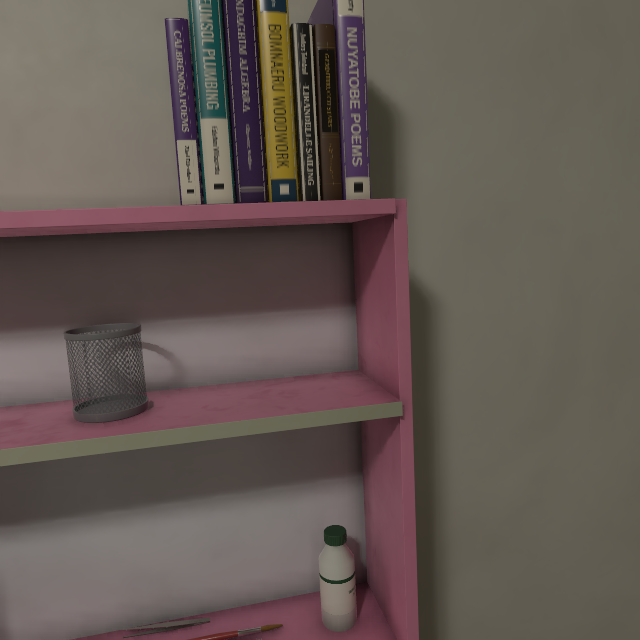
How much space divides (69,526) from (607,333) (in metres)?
0.863

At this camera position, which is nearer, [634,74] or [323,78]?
[323,78]

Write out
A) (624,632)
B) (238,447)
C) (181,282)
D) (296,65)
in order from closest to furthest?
(296,65) < (181,282) < (238,447) < (624,632)

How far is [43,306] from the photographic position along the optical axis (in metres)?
0.653

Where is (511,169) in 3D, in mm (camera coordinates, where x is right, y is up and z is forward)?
(290, 228, 799)

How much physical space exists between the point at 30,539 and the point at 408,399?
52.1 centimetres

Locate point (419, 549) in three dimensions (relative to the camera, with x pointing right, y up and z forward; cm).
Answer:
(16.0, -36.8, 84.5)

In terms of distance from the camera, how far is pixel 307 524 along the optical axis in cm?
76.8

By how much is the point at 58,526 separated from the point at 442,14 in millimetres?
874

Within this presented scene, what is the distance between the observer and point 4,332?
2.123 ft

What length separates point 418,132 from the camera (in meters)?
0.760

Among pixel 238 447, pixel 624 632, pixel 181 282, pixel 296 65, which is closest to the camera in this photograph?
pixel 296 65

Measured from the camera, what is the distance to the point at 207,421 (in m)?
0.558

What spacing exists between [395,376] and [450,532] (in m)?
0.393

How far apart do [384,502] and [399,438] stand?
125 millimetres

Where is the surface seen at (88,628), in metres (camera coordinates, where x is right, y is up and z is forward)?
(-0.314, -0.419, 0.715)

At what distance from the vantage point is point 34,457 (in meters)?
0.513

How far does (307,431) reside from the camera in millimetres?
750

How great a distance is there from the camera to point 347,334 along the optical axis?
746mm

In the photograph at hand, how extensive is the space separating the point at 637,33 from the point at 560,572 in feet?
2.922

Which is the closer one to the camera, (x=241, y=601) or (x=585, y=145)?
(x=241, y=601)

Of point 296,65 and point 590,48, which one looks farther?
point 590,48

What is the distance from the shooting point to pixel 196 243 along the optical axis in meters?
0.685
